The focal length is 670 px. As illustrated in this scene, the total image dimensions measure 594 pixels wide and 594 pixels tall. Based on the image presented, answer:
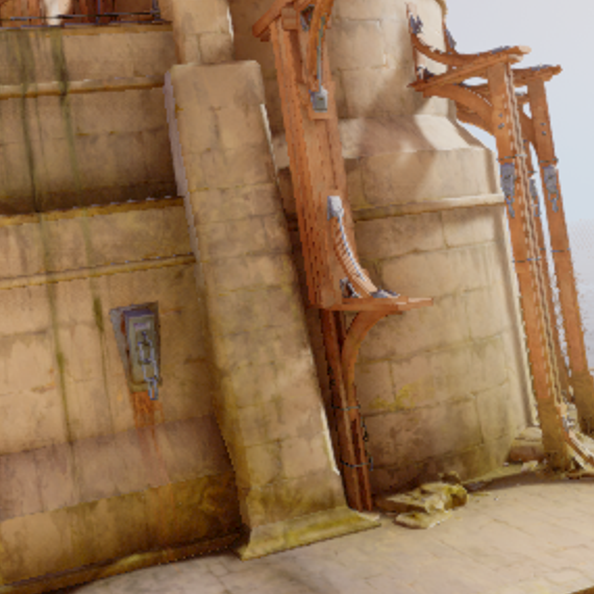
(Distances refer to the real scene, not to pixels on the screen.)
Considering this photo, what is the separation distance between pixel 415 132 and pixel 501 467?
4286 millimetres

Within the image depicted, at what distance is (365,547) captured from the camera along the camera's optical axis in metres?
7.03

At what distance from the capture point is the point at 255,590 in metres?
6.22

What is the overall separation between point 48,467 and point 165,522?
1353mm

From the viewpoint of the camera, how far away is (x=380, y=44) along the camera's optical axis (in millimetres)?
8790

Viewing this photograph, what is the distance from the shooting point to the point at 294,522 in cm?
731

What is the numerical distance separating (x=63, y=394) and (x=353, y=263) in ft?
11.1

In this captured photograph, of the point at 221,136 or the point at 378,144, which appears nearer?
the point at 221,136

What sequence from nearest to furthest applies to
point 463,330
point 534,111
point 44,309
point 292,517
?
1. point 44,309
2. point 292,517
3. point 463,330
4. point 534,111

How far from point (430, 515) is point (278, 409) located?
189cm

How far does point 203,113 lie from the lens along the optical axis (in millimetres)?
7425

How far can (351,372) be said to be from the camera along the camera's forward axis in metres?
7.73

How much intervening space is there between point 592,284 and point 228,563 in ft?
186

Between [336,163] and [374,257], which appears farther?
[374,257]

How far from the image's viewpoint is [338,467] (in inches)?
322

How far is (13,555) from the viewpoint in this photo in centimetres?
630

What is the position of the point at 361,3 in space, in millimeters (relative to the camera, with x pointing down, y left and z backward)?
(-3740, -754, -8655)

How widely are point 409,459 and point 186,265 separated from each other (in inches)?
137

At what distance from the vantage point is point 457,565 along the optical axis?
6544 millimetres

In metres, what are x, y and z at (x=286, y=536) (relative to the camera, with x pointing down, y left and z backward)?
(2.46, 0.17, -7.17)

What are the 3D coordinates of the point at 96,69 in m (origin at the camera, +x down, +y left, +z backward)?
(-2.63, 2.30, -7.28)

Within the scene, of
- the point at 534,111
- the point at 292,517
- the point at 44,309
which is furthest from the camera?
the point at 534,111
